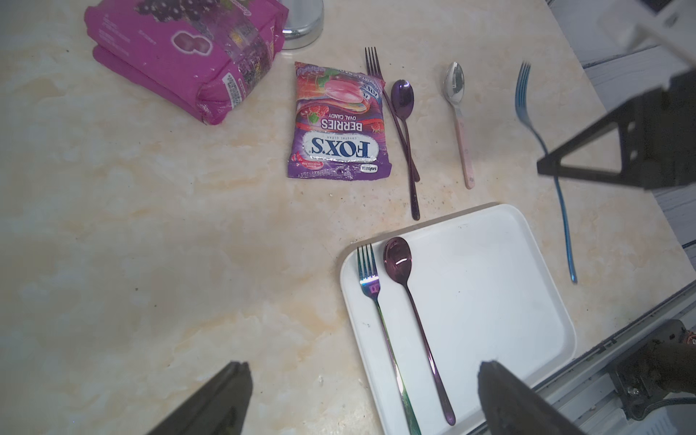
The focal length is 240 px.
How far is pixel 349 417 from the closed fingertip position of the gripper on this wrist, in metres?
0.202

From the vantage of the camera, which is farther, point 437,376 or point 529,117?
point 529,117

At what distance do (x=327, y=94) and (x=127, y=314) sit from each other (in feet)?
0.988

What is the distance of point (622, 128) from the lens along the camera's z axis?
0.185m

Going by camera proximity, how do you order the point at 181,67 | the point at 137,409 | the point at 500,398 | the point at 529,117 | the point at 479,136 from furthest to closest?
the point at 529,117, the point at 479,136, the point at 181,67, the point at 137,409, the point at 500,398

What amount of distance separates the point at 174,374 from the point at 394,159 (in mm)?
332

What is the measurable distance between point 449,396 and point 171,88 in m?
0.428

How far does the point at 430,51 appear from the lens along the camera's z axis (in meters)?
0.432

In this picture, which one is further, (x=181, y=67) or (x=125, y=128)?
(x=125, y=128)

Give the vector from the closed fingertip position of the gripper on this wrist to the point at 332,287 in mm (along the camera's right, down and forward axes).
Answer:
(-23, 16, 181)

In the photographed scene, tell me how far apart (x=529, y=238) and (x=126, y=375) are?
19.92 inches

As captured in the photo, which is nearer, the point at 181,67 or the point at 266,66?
the point at 181,67

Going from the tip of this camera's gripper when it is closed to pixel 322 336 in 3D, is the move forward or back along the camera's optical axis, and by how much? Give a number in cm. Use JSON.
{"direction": "forward", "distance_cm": 16.5}

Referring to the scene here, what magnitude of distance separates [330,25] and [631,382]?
65.5cm

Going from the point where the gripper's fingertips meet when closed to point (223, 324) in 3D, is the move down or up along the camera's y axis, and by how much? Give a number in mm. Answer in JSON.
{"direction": "down", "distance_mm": 41}

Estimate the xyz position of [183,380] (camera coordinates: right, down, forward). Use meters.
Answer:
(-0.154, 0.131, 0.219)

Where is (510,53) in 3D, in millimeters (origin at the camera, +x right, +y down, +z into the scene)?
(324, -333, 502)

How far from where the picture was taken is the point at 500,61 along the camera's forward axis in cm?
48.5

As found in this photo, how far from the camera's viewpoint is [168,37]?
0.238 meters

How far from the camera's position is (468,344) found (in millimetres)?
304

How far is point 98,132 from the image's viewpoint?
0.829 ft

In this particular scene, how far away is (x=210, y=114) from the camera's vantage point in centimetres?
26.2

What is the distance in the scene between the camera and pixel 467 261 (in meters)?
0.335

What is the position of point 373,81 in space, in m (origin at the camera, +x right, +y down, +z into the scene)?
(0.028, -0.186, 0.336)

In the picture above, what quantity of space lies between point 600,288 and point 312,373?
47.2 cm

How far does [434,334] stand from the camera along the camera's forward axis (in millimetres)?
295

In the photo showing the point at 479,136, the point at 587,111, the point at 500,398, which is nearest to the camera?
the point at 500,398
